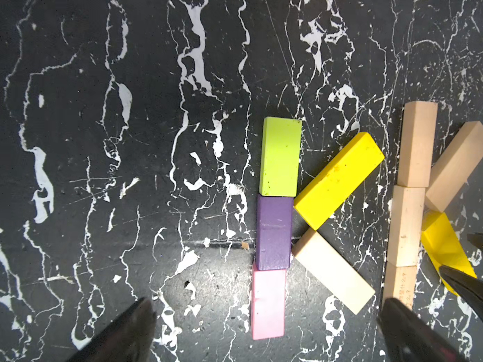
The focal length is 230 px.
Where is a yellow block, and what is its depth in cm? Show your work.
Position in the image: (323, 196)
Edge pixels: (302, 217), (374, 142)
Span in pixels = sqrt((374 - 302)^2 + (217 - 142)^2) = 104 px
Physical span: about 9.0 cm
Depth = focal length * physical span / span in pixels = 230 * 9.0 / 104 = 19.9 cm
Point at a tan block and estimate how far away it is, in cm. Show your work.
Position in the image: (452, 169)
Edge pixels: (441, 155), (469, 175)
Span in pixels = sqrt((469 - 441)^2 + (175 - 155)^2) = 34 px
Physical span: about 3.3 cm
Depth = focal length * physical span / span in pixels = 230 * 3.3 / 34 = 22.3 cm
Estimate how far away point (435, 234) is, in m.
0.232
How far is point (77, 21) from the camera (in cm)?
16.5
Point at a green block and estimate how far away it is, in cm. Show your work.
Position in the image: (281, 141)
Edge pixels: (261, 156), (299, 158)
Span in pixels = sqrt((299 - 261)^2 + (158 - 156)^2) = 38 px
Physical span: about 3.1 cm
Depth = focal length * physical span / span in pixels = 230 * 3.1 / 38 = 18.8 cm
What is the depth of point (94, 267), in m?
0.185
